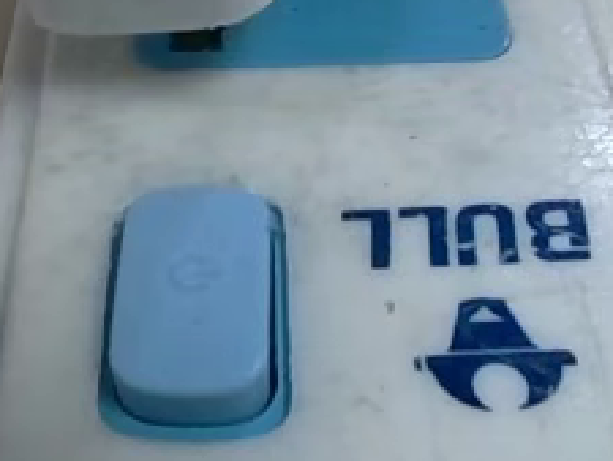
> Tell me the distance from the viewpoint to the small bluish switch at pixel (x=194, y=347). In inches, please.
I'd say 2.8 in.
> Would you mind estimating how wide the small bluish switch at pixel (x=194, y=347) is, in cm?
I'd say 1.1 cm.
